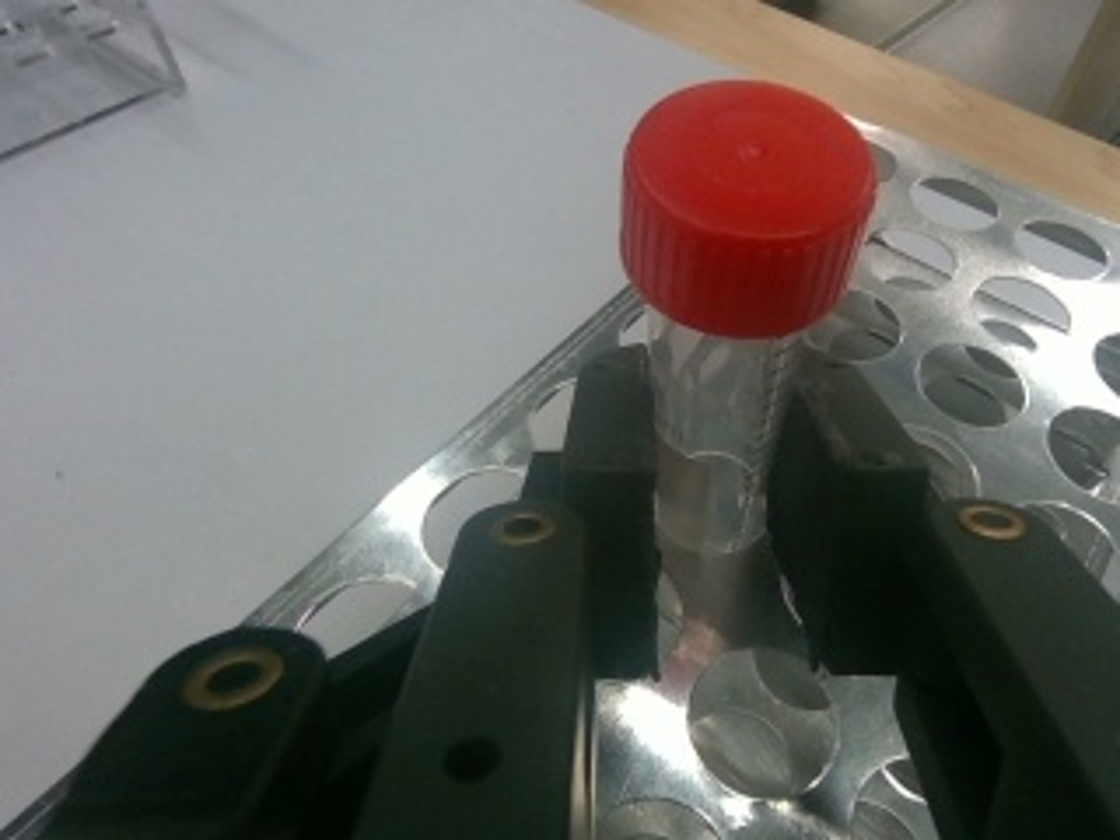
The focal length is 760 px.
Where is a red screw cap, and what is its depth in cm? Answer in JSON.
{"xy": [747, 169], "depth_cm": 5.4}
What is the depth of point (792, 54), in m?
0.38
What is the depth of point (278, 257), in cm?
24.6
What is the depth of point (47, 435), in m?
0.20
